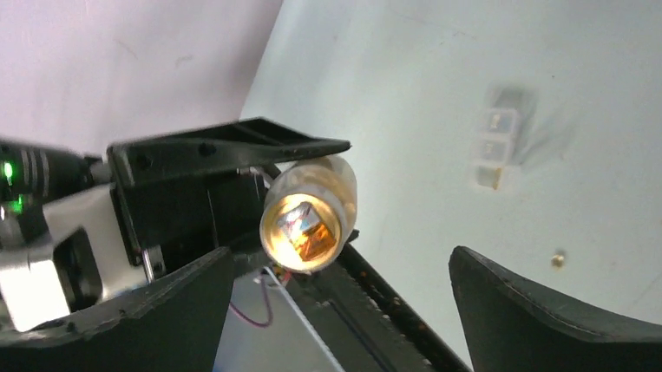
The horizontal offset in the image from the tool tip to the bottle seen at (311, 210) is 1.4 centimeters left.
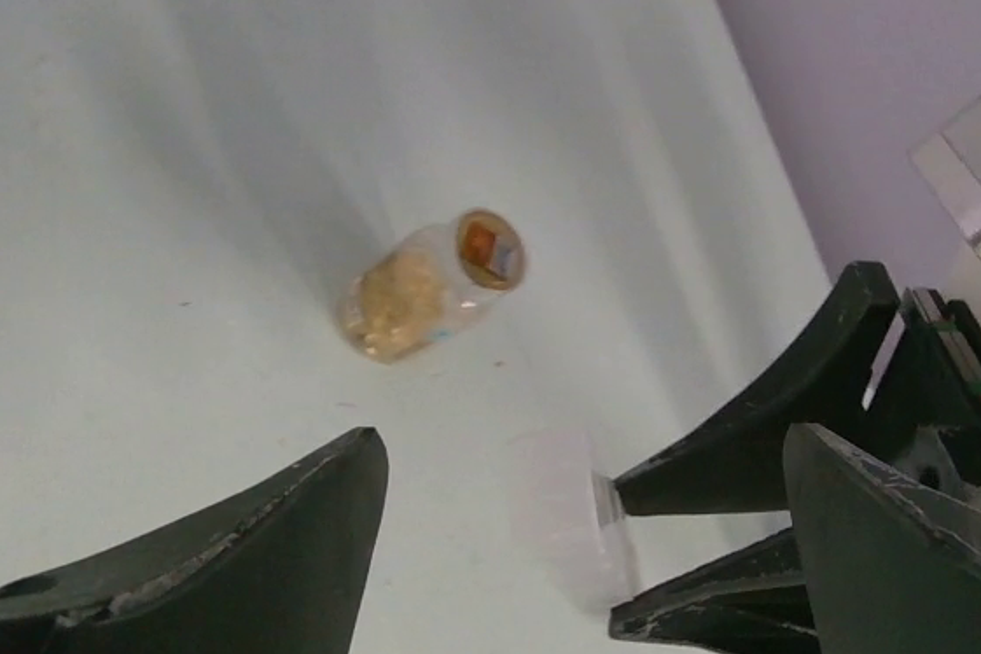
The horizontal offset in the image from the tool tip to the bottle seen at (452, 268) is 5.5 centimeters left.
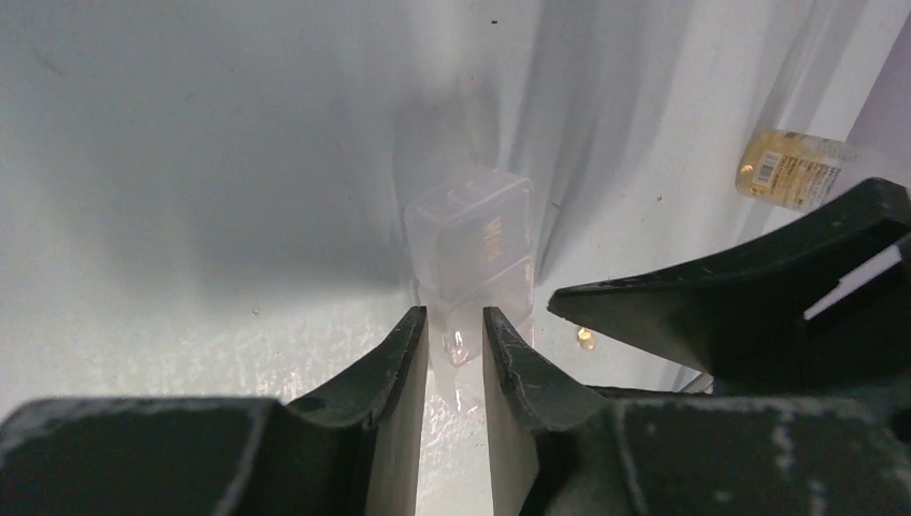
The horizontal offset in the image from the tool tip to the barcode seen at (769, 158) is 21.7 centimeters right.
